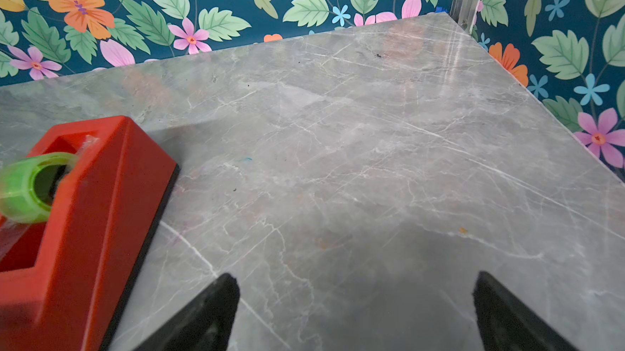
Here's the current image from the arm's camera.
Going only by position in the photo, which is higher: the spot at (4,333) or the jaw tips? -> The jaw tips
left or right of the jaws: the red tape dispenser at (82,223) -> Left
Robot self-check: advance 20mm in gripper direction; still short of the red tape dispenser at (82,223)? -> Yes
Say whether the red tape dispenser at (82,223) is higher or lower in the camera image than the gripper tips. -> Higher
